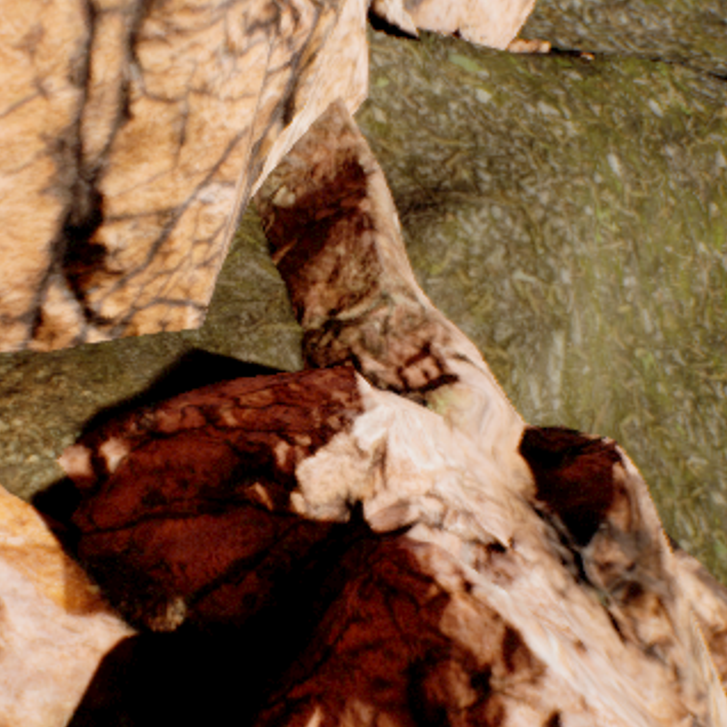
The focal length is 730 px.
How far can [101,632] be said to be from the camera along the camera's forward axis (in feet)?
41.3

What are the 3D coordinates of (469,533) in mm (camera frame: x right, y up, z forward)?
(2365, -3965, 17035)

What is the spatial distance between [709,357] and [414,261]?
18.0m

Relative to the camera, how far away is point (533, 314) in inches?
1039

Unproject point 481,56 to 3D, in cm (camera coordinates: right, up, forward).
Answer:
(520, 1405, 3510)

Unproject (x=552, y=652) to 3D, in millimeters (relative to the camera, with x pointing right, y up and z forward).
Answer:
(2859, -4503, 11487)

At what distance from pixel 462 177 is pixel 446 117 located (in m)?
3.78

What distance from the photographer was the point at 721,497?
30.4 meters

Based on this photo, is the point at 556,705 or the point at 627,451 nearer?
the point at 556,705

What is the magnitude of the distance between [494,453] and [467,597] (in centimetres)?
1025

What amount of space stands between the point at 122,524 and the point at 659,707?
41.6 ft

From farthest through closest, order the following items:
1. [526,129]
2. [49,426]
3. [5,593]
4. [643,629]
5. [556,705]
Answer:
[526,129], [643,629], [49,426], [5,593], [556,705]

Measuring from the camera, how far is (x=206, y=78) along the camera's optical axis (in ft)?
44.5

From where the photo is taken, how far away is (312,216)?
78.7 ft

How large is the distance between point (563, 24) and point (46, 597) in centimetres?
5275

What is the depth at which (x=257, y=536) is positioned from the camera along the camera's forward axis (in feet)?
45.6

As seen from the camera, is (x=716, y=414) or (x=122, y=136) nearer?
(x=122, y=136)

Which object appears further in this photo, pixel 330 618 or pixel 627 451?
pixel 627 451

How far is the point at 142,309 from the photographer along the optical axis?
17.9m

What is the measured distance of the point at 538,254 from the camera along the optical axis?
27999mm

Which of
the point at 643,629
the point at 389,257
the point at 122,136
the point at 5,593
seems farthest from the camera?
the point at 389,257

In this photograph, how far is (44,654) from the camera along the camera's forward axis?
38.9 feet

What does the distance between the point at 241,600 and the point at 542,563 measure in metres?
8.47
